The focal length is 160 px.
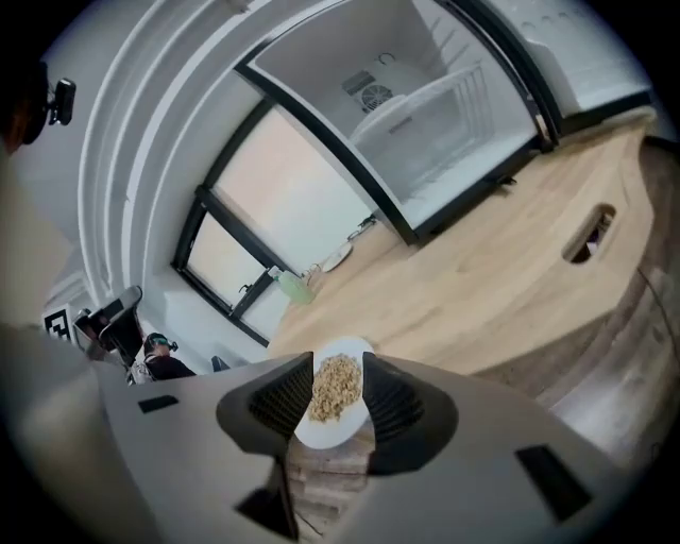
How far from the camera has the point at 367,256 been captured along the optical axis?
44.0cm

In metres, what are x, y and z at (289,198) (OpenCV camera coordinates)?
(-0.336, -0.507, 0.974)

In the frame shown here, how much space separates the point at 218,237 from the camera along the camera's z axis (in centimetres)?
109.4

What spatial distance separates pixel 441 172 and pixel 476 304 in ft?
1.168

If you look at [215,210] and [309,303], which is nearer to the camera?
[309,303]

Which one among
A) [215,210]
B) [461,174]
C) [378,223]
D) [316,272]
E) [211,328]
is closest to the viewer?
[461,174]

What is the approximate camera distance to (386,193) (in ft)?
0.733

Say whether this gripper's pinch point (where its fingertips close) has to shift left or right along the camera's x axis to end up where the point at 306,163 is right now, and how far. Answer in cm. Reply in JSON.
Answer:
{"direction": "left", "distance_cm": 20.3}

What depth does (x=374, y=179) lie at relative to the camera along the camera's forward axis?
8.47 inches

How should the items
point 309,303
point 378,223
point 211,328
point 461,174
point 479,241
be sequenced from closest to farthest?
point 479,241 < point 461,174 < point 309,303 < point 378,223 < point 211,328

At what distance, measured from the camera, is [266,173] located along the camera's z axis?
901mm

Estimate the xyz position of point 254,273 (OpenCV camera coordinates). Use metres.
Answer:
(-0.721, -0.011, 1.252)

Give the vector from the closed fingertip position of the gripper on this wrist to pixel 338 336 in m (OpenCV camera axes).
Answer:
(0.003, 0.055, 0.164)

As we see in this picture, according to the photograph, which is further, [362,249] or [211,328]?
[211,328]

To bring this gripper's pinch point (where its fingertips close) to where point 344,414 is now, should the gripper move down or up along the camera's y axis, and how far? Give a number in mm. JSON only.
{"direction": "down", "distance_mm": 97}

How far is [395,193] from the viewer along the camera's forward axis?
15.51 inches

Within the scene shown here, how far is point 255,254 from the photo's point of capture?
1.097 metres

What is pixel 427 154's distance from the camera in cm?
33.8

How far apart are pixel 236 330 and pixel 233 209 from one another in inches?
46.41

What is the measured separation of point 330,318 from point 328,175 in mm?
899

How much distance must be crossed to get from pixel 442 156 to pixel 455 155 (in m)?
0.036

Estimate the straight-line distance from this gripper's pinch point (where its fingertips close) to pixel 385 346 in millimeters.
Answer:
106

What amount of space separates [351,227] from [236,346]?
1.543 m

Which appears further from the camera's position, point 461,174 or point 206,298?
point 206,298

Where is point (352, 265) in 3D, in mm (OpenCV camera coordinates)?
(35, -29, 474)

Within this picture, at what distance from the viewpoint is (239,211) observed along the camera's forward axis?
3.391ft

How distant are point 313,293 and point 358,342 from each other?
0.330m
